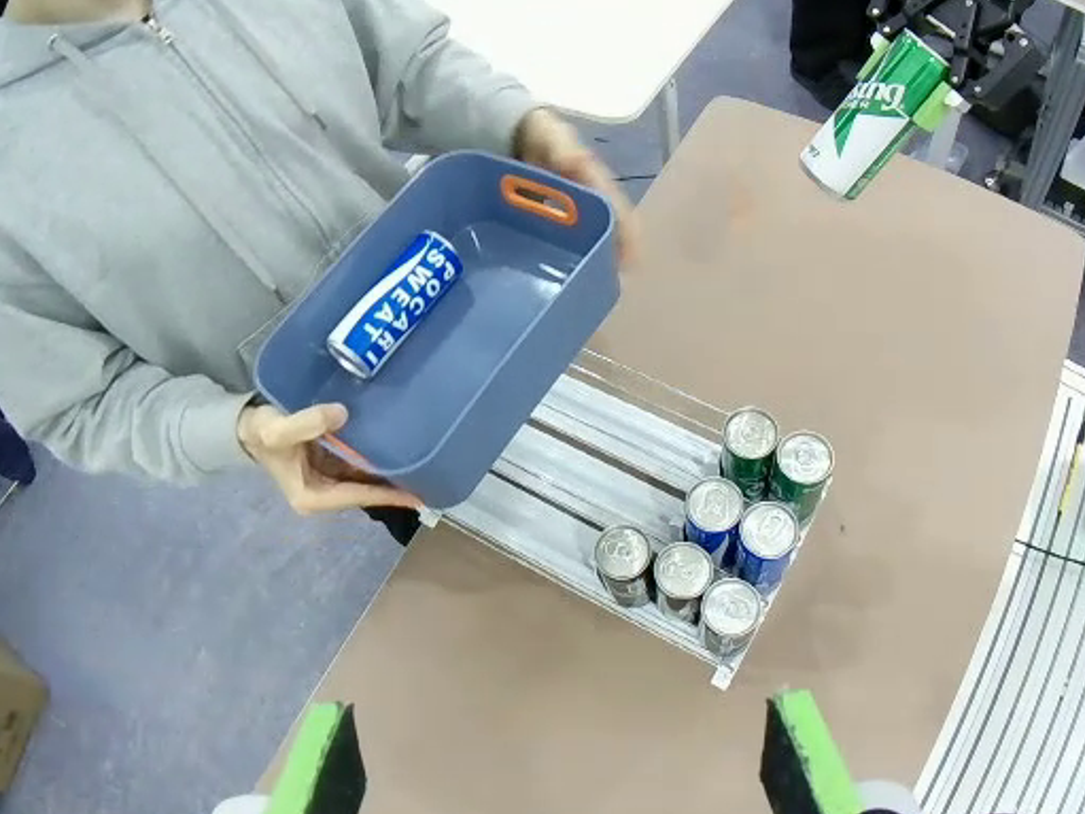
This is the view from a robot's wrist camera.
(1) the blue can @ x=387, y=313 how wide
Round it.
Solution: 5 cm
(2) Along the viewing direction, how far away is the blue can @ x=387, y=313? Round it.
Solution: 64 cm
